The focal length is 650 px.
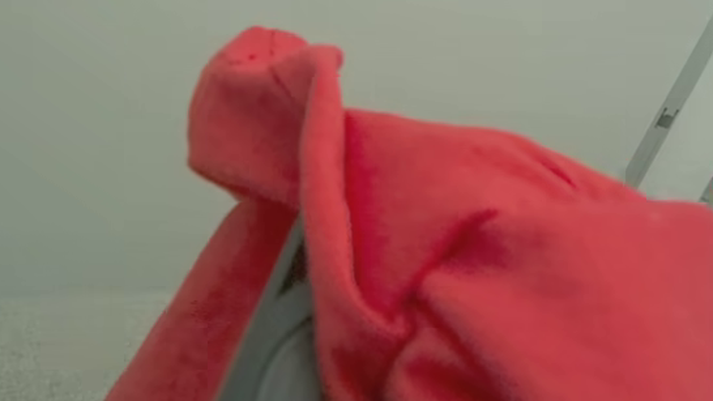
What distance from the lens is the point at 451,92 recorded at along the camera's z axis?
0.83 metres

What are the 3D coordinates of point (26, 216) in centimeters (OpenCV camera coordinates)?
(-30.0, 1.4, 58.7)

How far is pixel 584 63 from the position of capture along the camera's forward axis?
85.6 cm

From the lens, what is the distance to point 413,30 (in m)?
0.73

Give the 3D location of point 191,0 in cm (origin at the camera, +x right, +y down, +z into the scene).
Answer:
(-14.7, -17.8, 56.2)

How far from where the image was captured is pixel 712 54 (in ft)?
2.99

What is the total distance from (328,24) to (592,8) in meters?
0.39

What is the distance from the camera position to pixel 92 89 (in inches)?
21.96

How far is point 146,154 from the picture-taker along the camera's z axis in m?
0.62

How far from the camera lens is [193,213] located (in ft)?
2.29

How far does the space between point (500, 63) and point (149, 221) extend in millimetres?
473

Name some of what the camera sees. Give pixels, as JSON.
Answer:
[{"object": "bright red soft garment", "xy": [530, 315]}]

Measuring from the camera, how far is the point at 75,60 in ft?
1.75
